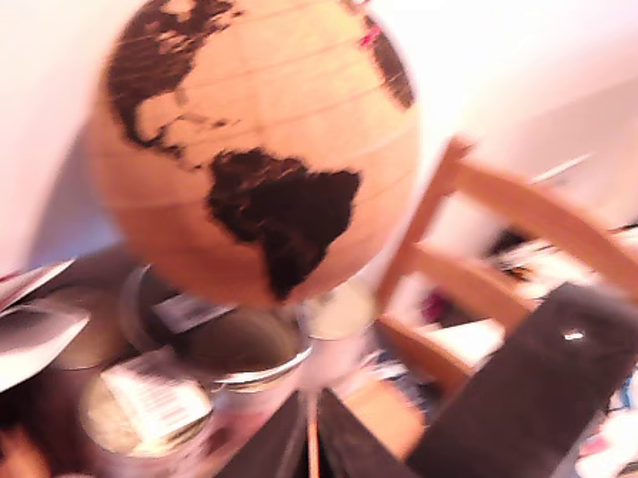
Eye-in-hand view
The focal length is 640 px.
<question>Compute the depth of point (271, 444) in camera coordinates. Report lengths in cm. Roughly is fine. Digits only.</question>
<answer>10</answer>
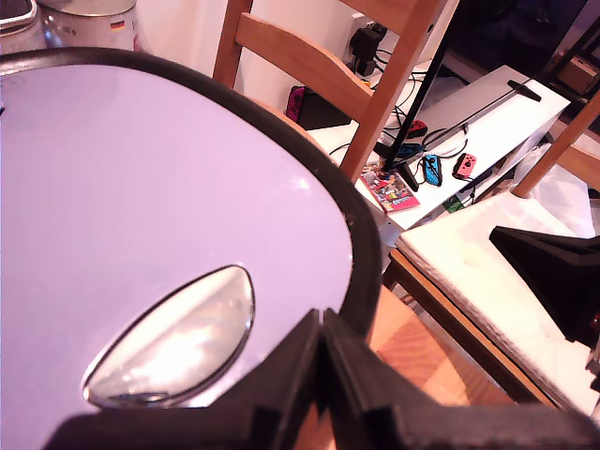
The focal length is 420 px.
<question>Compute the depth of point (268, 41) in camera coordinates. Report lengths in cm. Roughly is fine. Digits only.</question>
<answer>82</answer>
